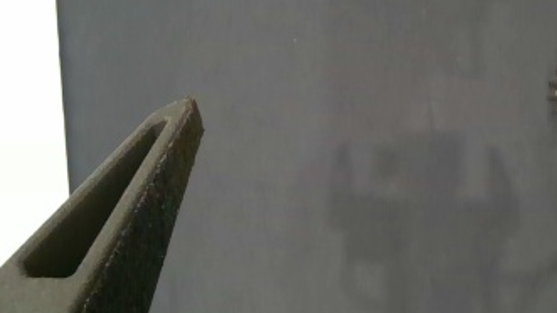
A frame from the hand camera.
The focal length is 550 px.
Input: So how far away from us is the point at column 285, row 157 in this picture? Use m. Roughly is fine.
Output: Approx. 0.40 m.
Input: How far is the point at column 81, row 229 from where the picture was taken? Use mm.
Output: Approx. 93 mm.
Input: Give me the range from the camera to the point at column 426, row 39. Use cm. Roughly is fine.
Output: Approx. 37 cm.
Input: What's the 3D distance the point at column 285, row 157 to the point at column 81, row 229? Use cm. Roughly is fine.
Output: Approx. 31 cm.
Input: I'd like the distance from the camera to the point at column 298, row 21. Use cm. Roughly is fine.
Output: Approx. 39 cm.
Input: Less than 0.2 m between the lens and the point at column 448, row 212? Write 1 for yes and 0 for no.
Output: 0
